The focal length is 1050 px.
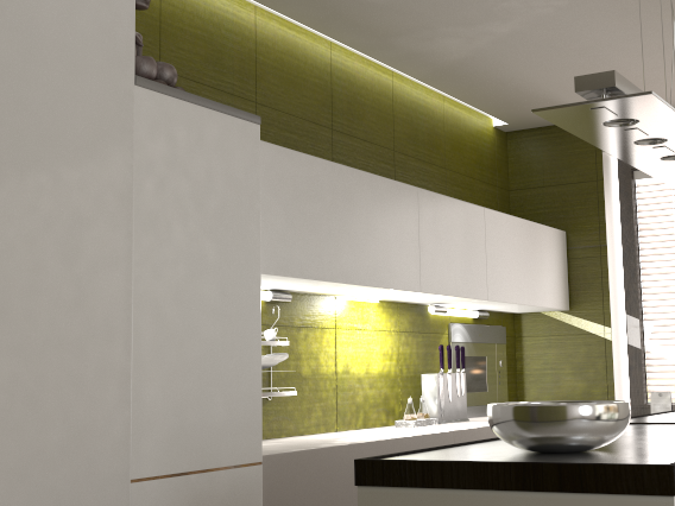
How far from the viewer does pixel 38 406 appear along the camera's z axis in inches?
94.1

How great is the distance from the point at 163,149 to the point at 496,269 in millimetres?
2419

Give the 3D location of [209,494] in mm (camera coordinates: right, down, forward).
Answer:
(-339, 645, 2856)

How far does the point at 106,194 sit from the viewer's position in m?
2.61

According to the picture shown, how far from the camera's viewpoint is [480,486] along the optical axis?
2026 mm

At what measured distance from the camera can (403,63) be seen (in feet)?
15.2

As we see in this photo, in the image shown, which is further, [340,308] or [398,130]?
[398,130]

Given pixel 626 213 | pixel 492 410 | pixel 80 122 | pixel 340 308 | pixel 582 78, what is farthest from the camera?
pixel 626 213

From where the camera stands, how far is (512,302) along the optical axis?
501cm

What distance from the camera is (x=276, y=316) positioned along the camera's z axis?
3.96 meters

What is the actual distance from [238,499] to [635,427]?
121cm

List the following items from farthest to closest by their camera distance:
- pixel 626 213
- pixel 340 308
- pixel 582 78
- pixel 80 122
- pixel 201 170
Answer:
pixel 626 213 → pixel 340 308 → pixel 201 170 → pixel 582 78 → pixel 80 122

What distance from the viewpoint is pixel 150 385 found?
2.70m

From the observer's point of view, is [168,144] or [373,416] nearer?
[168,144]

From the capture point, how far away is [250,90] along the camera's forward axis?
393cm

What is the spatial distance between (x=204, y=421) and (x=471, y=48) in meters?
2.23

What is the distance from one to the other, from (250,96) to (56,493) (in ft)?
6.25

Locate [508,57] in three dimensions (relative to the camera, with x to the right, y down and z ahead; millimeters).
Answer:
(744, -853, 4545)

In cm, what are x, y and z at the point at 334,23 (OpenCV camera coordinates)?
(-1, -89, 409)

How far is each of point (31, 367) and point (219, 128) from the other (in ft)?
3.07

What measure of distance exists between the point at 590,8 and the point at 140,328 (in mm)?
2215

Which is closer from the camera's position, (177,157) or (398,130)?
(177,157)

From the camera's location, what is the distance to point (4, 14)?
2.39 meters
